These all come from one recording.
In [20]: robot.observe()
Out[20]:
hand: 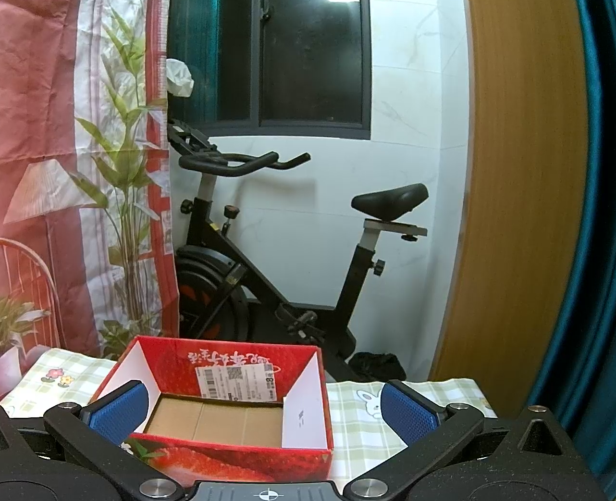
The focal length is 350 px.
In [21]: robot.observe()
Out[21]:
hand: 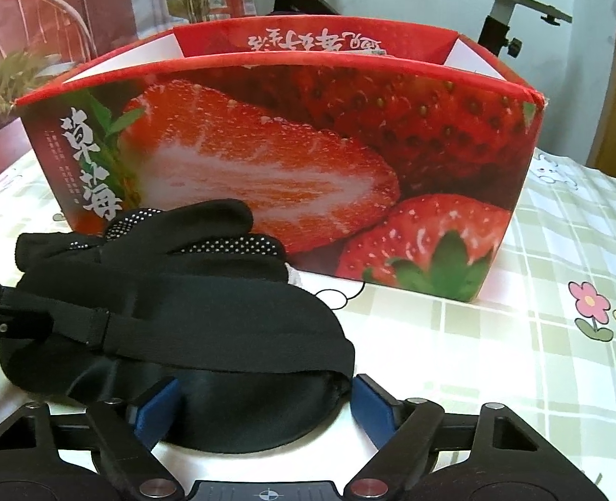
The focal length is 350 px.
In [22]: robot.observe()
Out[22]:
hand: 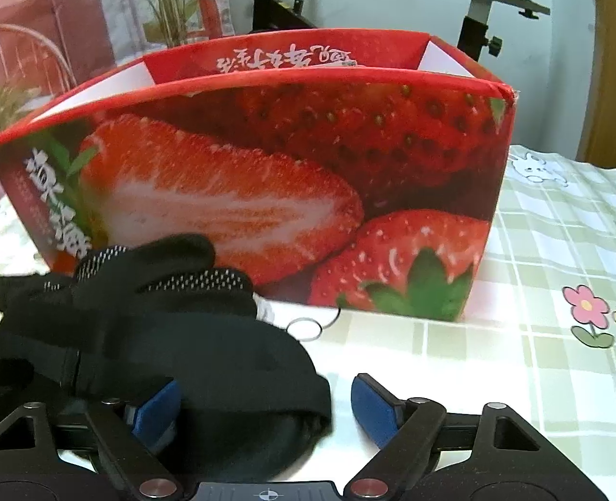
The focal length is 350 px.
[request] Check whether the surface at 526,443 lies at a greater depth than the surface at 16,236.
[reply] No.
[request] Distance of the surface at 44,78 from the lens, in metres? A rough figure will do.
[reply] Approx. 0.47 meters.
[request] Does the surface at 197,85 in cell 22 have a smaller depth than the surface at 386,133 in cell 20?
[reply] Yes.
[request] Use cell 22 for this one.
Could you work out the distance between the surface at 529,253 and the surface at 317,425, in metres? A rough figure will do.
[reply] Approx. 0.20 meters.
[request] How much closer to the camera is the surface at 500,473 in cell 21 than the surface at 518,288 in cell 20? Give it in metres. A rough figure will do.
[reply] 0.68 meters.
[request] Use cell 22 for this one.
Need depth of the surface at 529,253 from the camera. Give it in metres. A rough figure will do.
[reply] Approx. 0.23 meters.
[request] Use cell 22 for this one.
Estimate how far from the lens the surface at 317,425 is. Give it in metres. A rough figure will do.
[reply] Approx. 0.14 meters.
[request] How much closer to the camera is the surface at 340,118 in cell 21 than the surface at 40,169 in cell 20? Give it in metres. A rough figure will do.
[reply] 0.46 meters.
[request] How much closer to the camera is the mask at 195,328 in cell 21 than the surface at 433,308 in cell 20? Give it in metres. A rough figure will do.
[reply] 1.00 meters.
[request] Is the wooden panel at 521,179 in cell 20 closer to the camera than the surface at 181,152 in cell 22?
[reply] No.
